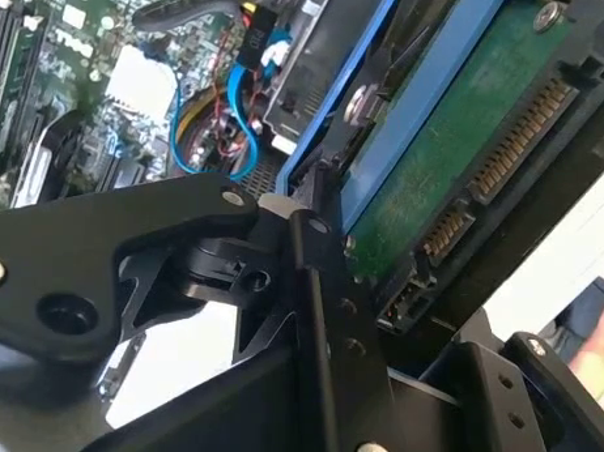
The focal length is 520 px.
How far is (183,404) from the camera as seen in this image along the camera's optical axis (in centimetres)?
7.0

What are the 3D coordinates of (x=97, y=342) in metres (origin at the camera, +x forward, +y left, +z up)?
(0.067, 0.026, -0.015)

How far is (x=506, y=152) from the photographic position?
94 millimetres

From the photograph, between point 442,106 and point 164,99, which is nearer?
point 442,106

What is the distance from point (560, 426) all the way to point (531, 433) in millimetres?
23

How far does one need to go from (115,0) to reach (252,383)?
372 mm

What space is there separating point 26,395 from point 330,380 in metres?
0.039

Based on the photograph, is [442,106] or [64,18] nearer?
[442,106]

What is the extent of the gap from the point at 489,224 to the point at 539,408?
0.042m

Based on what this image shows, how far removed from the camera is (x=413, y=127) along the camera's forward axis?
124mm

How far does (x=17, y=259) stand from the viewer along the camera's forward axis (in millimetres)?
72

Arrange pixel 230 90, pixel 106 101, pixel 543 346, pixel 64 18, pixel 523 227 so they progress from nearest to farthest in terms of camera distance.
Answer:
1. pixel 523 227
2. pixel 543 346
3. pixel 230 90
4. pixel 64 18
5. pixel 106 101

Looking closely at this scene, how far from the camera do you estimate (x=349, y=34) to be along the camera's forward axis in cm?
24.9

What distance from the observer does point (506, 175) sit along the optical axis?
0.094 metres

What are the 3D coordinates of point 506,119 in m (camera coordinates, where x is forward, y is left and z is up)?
(0.094, -0.038, 0.020)

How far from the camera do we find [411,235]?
109 millimetres

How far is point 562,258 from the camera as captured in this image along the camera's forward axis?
47.4 centimetres

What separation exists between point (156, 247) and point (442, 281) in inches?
2.19

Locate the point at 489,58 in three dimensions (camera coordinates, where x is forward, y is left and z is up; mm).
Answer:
(108, -40, 36)

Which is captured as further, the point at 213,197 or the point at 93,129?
the point at 93,129

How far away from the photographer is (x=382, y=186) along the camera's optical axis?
0.131m

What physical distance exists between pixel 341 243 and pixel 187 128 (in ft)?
0.863

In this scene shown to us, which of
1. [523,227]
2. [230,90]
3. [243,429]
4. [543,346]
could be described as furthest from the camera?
[230,90]
